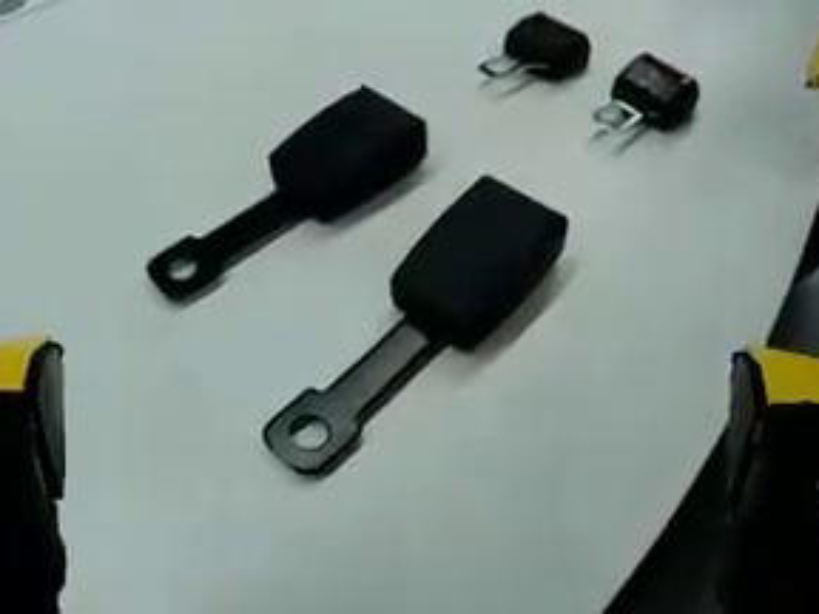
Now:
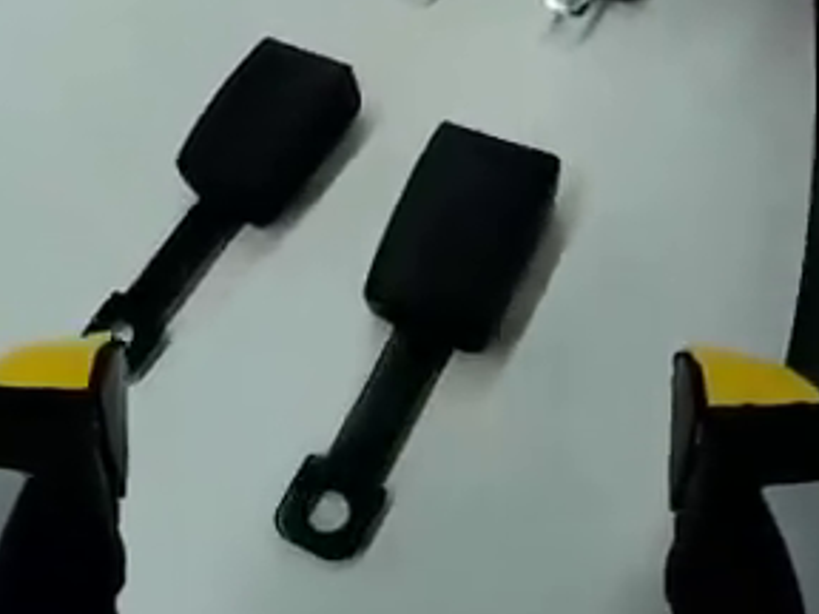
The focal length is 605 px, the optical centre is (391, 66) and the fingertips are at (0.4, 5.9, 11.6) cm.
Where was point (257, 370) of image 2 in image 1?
[286, 321]
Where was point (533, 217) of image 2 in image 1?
[540, 261]
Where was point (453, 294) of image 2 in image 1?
[459, 301]
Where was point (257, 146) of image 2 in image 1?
[336, 163]
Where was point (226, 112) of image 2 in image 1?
[317, 131]
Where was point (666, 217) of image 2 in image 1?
[650, 295]
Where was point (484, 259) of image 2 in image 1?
[493, 273]
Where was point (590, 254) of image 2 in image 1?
[579, 304]
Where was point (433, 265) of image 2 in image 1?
[448, 275]
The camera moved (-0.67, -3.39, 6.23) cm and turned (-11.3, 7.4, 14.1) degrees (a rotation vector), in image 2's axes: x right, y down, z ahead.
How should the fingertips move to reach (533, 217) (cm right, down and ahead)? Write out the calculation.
Match in image 1: (540, 261)
Lens distortion: small
With the camera's turn undone = (540, 261) rotated by (11.3, -7.4, -14.1) degrees = (482, 104)
Shift in y = 104 - 217 = -113 px
Pixels from centre = 104 - 66 = 38 px
Depth = (focal length * move down - pixels from centre * move ahead) / shift = (605 * (-3.39) - 38 * 6.23) / (-113) = (-2050.95 - 236.74) / (-113) = -2287.69 / (-113) = 20.2 cm
Right of the camera: about 5.0 cm
Down from the camera: about 5.3 cm
Offset = (right, down, depth) - fingertips = (5.0, 5.3, 20.2) - (0.4, 5.9, 11.6) = (4.6, -0.6, 8.6) cm
Would the fingertips close on that exact spot? no
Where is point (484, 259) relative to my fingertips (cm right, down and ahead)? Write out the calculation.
Match in image 1: (493, 273)
Lens distortion: small
With the camera's turn undone = (493, 273) rotated by (11.3, -7.4, -14.1) degrees = (442, 126)
Shift in y = 126 - 259 = -133 px
Pixels from centre = 126 - 66 = 60 px
Depth = (focal length * move down - pixels from centre * move ahead) / shift = (605 * (-3.39) - 60 * 6.23) / (-133) = (-2050.95 - 373.8) / (-133) = -2424.75 / (-133) = 18.2 cm
Right of the camera: about 2.9 cm
Down from the camera: about 6.1 cm
Offset = (right, down, depth) - fingertips = (2.9, 6.1, 18.2) - (0.4, 5.9, 11.6) = (2.5, 0.2, 6.6) cm
Would the fingertips close on that exact spot? no
